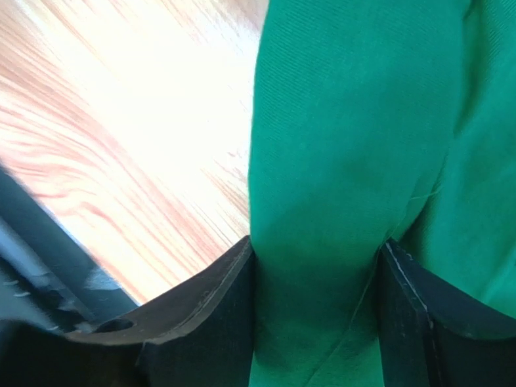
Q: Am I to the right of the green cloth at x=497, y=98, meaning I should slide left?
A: No.
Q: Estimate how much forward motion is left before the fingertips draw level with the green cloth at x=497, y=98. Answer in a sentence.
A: In the gripper's forward direction, the gap from the tips to the green cloth at x=497, y=98 measures 0.031 m.
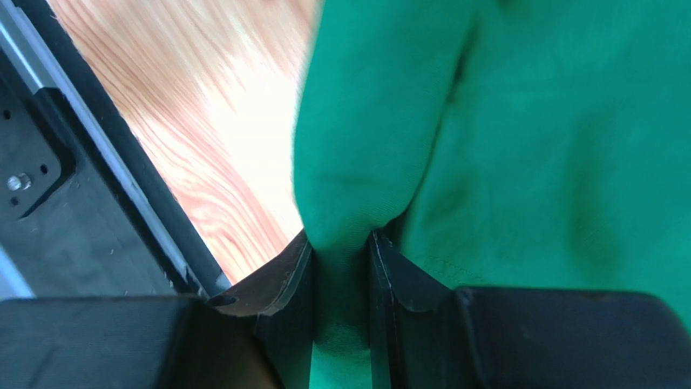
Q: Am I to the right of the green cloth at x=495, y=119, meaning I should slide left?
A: No.
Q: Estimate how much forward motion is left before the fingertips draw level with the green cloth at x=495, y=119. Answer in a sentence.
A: In the gripper's forward direction, the gap from the tips to the green cloth at x=495, y=119 measures 0.035 m.
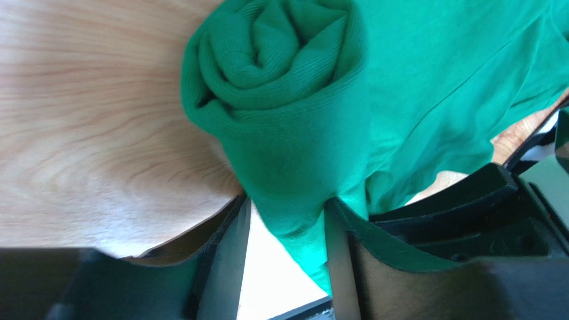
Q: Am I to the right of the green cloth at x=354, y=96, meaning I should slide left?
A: No.
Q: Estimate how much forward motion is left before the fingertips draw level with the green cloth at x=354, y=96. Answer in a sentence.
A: In the gripper's forward direction, the gap from the tips to the green cloth at x=354, y=96 measures 0.006 m.
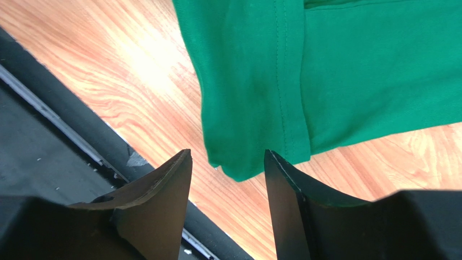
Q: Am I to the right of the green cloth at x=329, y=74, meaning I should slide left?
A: No.
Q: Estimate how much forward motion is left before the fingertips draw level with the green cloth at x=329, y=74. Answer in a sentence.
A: In the gripper's forward direction, the gap from the tips to the green cloth at x=329, y=74 measures 0.058 m.
